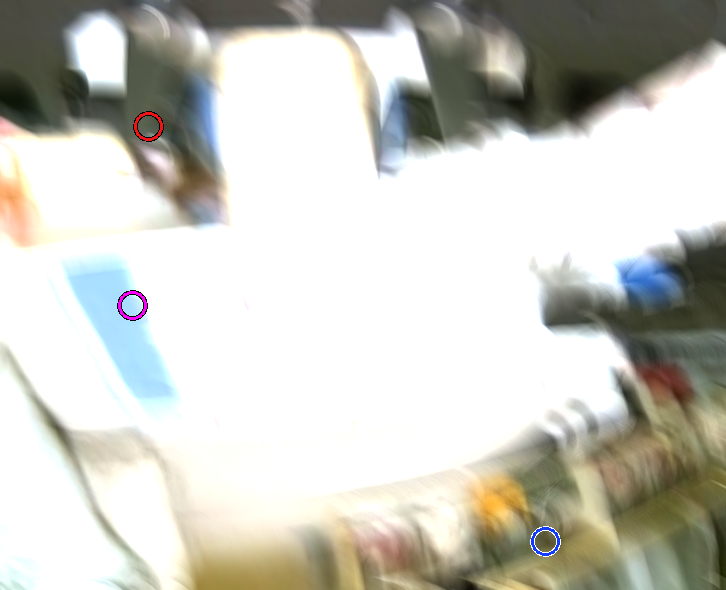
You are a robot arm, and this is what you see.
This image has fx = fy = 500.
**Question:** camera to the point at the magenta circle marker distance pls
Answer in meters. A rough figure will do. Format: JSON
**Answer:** {"estimate_m": 0.38}

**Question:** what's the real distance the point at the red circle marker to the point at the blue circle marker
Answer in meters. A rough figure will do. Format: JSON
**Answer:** {"estimate_m": 1.58}

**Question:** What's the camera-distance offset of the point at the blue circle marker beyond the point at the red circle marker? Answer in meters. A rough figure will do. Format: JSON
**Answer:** {"estimate_m": 1.23}

